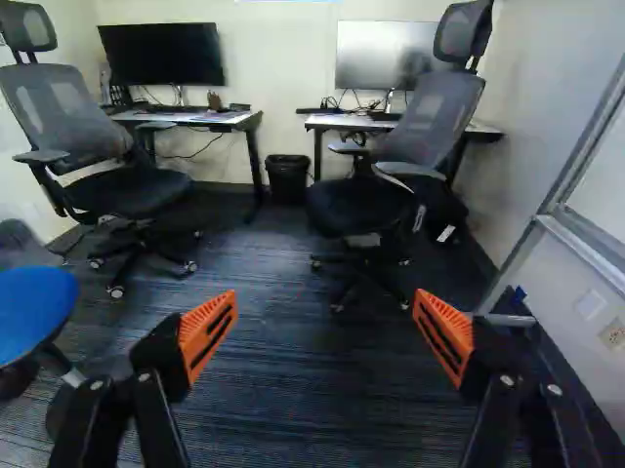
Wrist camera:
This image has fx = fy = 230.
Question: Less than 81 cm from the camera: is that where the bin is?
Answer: no

